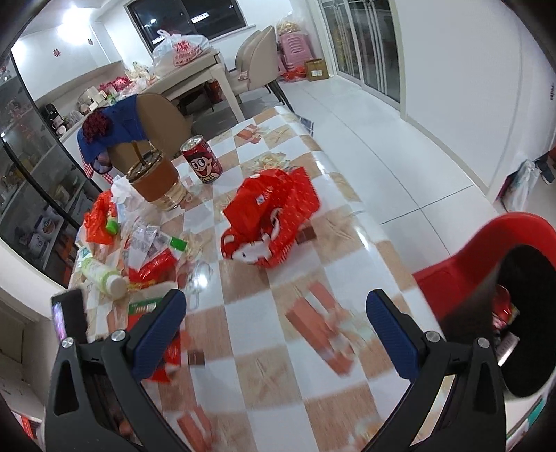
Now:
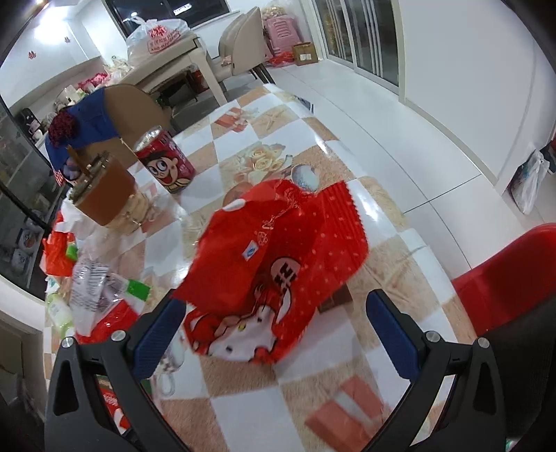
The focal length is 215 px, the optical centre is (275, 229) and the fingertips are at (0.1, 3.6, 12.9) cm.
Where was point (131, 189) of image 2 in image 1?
[176, 178]
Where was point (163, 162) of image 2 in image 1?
[203, 160]
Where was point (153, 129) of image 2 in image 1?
[196, 137]
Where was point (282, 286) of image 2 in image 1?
[275, 223]
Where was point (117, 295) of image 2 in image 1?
[163, 246]
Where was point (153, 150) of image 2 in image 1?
[196, 151]
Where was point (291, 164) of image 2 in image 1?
[288, 166]
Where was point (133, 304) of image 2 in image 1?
[174, 253]
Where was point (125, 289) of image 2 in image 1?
[168, 242]
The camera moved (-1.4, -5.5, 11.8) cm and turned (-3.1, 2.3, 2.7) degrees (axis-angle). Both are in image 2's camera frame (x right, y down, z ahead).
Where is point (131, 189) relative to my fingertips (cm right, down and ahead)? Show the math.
Same point in image 1: (176, 178)
Lens distortion: too large to triangulate
Estimated depth ≈ 24.1 cm
Right of the camera ≈ -19.5 cm
Down from the camera ≈ -5.4 cm
Offset = (right, down, depth) − fingertips = (-19.5, -5.4, 24.1) − (0.1, 3.6, 12.9) = (-19.6, -9.0, 11.2) cm
If I closed now, would that point be between the fingertips? no
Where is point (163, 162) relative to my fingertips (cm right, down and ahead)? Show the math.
Same point in image 1: (203, 160)
Lens distortion: too large to triangulate
Estimated depth ≈ 23.2 cm
Right of the camera ≈ -13.8 cm
Down from the camera ≈ -8.3 cm
Offset = (right, down, depth) − fingertips = (-13.8, -8.3, 23.2) − (0.1, 3.6, 12.9) = (-13.9, -11.9, 10.3) cm
If I closed now, would that point be between the fingertips? no
